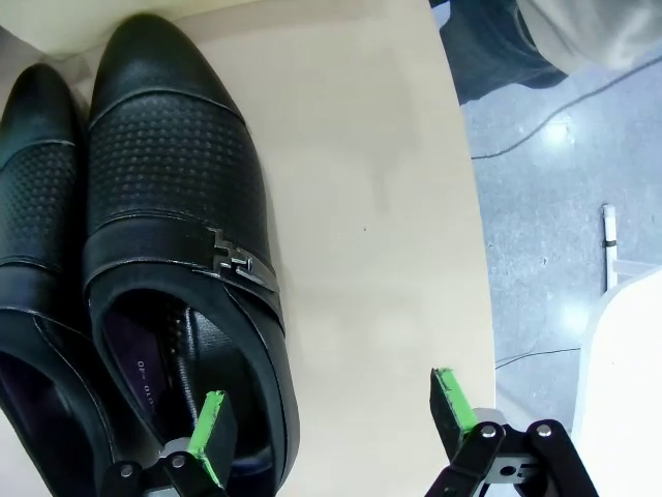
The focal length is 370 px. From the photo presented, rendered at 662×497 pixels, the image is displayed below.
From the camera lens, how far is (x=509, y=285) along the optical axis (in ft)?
4.05

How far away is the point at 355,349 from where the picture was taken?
0.780ft

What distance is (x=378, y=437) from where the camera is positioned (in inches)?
9.77

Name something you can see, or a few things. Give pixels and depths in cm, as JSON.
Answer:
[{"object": "shoes", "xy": [176, 207], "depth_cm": 14.5}]

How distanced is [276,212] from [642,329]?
0.36m

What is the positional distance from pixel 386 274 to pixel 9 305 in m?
0.21

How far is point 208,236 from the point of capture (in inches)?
5.67

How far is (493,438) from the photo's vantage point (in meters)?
0.09

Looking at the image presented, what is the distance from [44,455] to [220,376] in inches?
4.20

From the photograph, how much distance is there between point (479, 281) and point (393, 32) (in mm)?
178

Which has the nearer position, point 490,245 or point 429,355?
point 429,355

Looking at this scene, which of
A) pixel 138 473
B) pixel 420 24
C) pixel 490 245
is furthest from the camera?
pixel 490 245

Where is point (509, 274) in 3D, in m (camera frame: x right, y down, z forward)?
(0.636, 0.057, 1.232)

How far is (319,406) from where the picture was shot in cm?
23.9

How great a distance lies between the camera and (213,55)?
20.5 cm

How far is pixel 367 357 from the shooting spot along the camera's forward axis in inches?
9.43

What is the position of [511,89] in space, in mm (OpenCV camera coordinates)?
(660, -614, 1165)

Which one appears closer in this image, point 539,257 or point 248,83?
point 248,83
